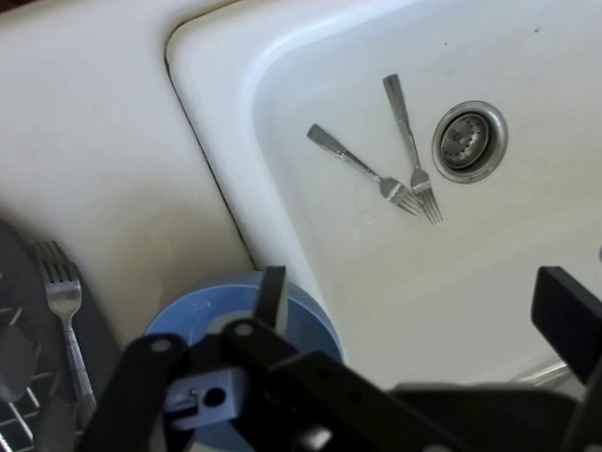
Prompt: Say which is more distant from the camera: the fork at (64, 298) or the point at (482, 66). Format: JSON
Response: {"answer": "point at (482, 66)"}

